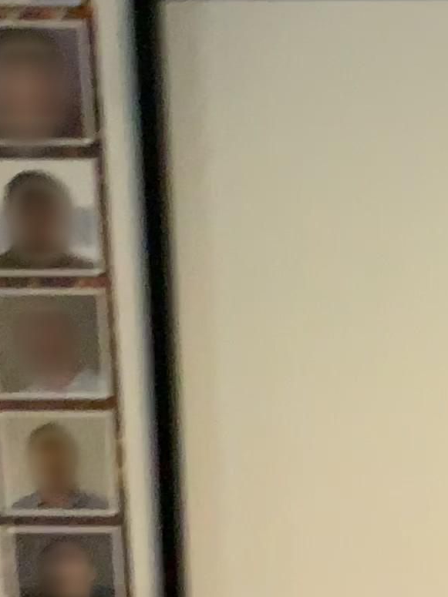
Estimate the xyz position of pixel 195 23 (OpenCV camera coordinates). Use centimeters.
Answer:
(-2, -16, 70)

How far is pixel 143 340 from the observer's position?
2.51ft

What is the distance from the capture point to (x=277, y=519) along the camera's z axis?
2.67ft

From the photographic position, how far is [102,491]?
2.60 ft

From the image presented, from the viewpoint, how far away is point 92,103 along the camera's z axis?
70cm

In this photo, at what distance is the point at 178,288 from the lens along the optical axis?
76cm

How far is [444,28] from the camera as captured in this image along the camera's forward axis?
68cm

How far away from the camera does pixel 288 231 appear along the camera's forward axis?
74 centimetres

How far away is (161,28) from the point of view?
70cm

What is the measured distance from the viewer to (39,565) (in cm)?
82

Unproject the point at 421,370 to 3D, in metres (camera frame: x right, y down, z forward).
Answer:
(0.12, 0.04, 0.76)
